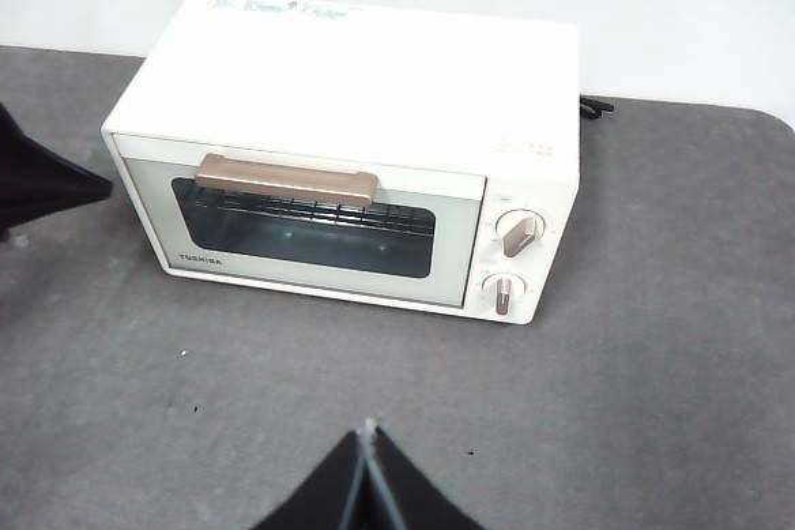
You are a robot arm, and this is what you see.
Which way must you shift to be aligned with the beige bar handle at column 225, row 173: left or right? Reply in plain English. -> Pretty sure it's left.
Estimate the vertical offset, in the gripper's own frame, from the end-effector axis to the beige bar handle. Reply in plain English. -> Looks like 0.5 inches up.
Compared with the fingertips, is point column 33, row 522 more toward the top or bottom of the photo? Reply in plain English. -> Point column 33, row 522 is nearer the bottom of the photo than the fingertips.
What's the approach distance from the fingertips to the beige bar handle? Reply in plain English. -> Close to 13.7 inches.
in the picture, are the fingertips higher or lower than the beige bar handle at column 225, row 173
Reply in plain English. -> The fingertips are lower in the picture.
